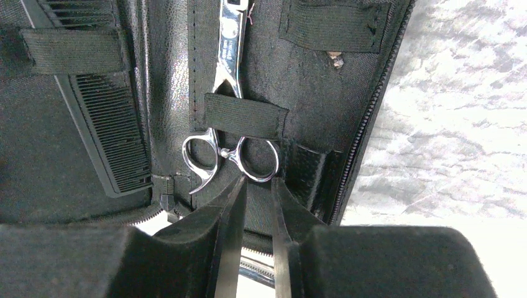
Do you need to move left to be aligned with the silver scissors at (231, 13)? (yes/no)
Yes.
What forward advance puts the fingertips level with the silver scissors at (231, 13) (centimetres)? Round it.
Roughly 4 cm.
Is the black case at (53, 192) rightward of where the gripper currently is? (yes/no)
No.
